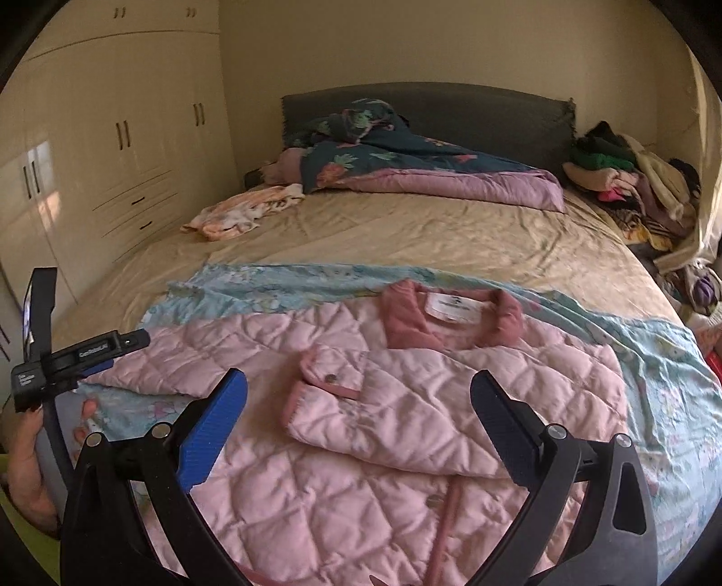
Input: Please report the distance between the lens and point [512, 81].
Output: 128.6 centimetres.
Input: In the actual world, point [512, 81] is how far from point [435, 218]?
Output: 157.4 centimetres.
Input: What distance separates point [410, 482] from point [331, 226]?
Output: 76.8 centimetres.
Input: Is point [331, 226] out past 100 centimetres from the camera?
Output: No.
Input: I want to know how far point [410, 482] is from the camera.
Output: 22.5 centimetres.
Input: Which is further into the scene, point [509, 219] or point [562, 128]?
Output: Point [562, 128].
